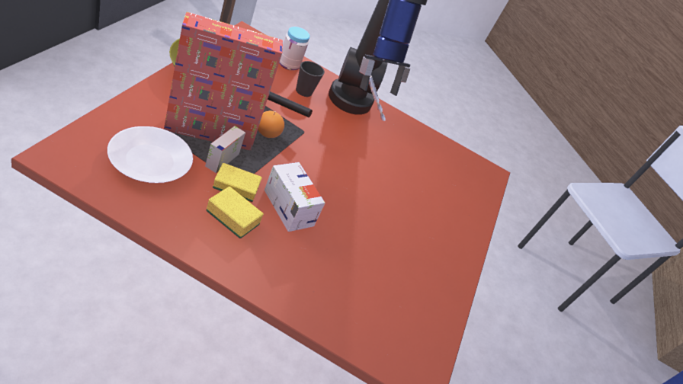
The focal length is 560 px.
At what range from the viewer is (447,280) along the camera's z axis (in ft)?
4.08

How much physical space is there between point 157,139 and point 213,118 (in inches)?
5.11

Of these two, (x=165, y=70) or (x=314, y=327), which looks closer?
(x=314, y=327)

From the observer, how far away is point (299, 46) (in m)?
1.56

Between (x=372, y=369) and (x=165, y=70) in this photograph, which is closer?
(x=372, y=369)

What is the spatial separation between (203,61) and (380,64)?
1.754ft

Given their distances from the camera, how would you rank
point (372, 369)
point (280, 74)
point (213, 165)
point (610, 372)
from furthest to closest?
point (610, 372), point (280, 74), point (213, 165), point (372, 369)

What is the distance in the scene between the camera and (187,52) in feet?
3.69

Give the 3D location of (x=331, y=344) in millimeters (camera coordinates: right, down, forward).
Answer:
(-19, 280, 1025)

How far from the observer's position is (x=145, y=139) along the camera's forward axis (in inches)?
47.66

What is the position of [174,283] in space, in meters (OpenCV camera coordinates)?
(-0.614, 0.336, 2.063)

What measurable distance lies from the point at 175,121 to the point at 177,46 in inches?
11.83

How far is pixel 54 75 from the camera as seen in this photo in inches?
102.47

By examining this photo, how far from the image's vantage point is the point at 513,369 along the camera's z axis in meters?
2.33

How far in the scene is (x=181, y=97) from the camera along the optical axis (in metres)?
1.20

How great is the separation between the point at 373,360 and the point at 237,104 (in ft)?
1.99

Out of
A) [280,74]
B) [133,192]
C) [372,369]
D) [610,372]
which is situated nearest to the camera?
[372,369]

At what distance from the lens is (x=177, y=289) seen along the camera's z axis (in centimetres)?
204.8

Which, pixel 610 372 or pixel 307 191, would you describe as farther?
pixel 610 372

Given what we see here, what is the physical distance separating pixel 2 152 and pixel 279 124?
1470mm

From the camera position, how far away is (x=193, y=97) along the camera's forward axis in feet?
3.94

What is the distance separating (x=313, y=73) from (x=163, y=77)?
1.319 ft

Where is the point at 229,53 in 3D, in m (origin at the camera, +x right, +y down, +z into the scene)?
(-0.227, -0.280, 1.131)
